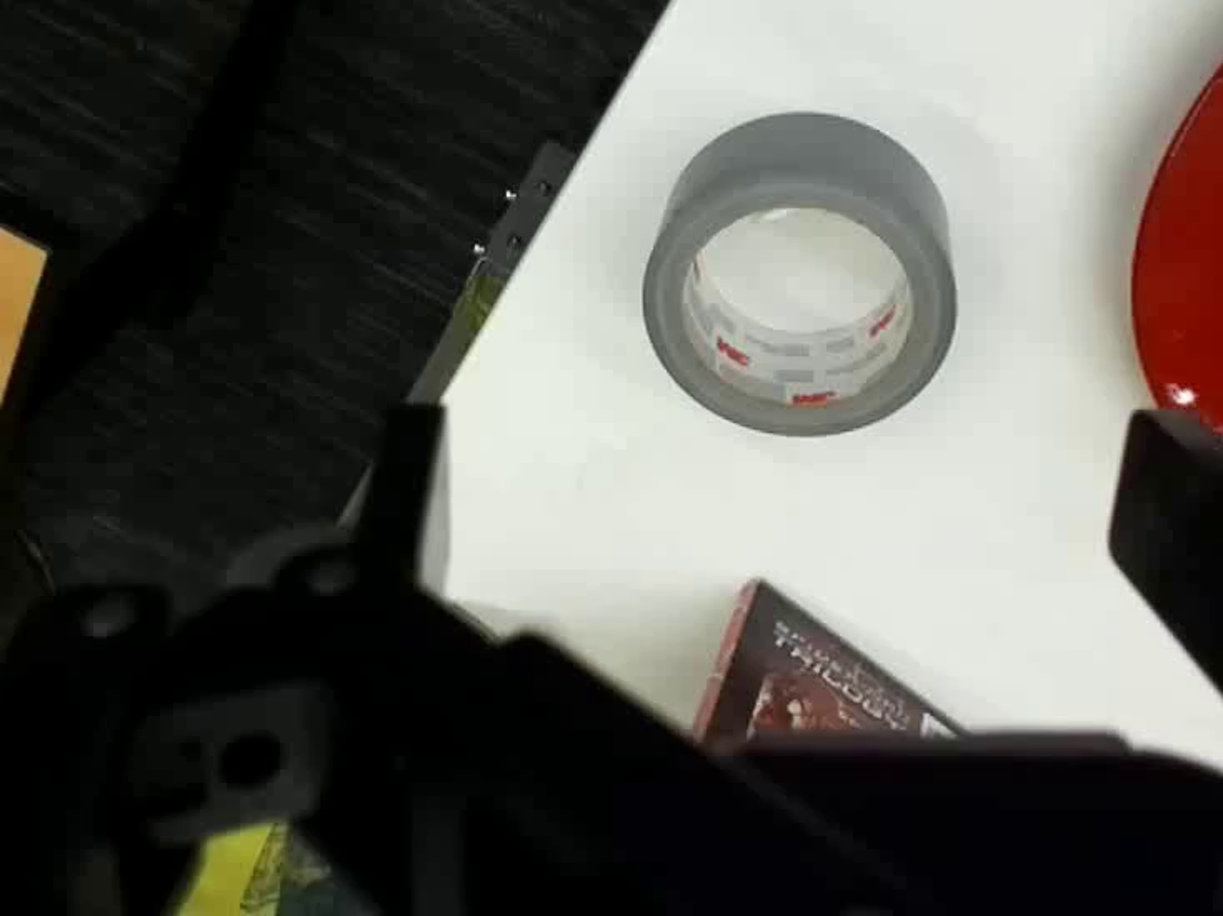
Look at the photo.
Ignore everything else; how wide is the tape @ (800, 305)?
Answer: 9.9 centimetres
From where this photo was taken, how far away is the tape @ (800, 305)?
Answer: 45.9 centimetres
